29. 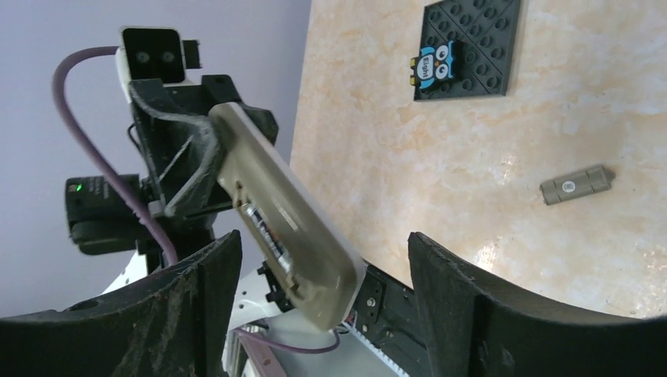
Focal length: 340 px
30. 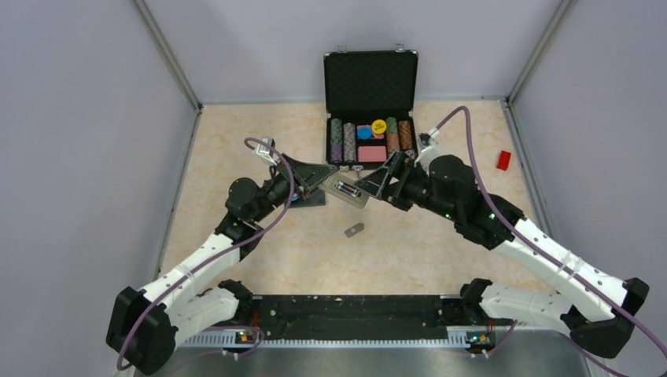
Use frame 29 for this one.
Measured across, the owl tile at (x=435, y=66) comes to 6.1 cm.
